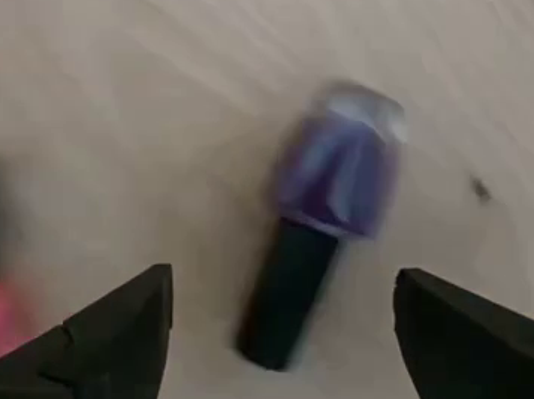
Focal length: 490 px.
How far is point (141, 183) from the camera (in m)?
0.12
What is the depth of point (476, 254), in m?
0.11
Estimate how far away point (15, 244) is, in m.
0.12
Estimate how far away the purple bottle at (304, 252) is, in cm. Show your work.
True size: about 6.9 cm
Edge pixels: (257, 362), (373, 92)
Size in pixels = sqrt((373 - 257)^2 + (362 - 92)^2) = 294 px
Distance = focal length * true size / size in pixels = 490 * 6.9 / 294 = 11.5 cm
